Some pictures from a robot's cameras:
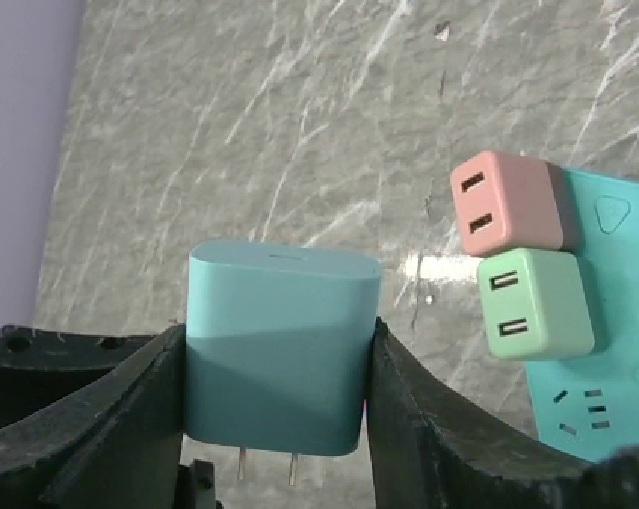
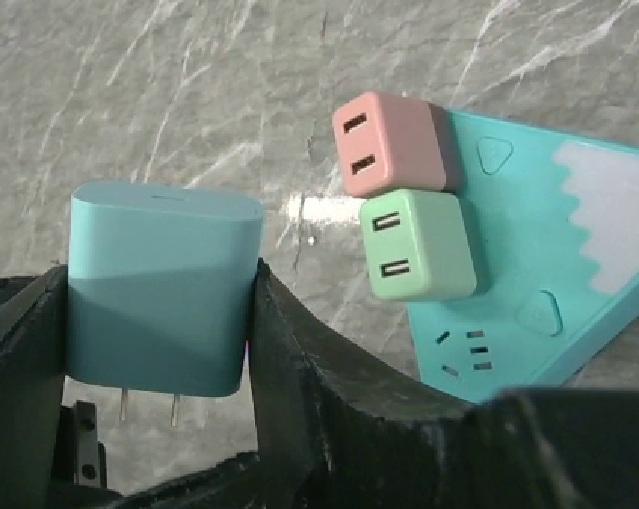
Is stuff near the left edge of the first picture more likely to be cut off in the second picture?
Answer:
yes
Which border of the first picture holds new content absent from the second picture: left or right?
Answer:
left
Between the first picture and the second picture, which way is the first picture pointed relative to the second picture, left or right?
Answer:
left
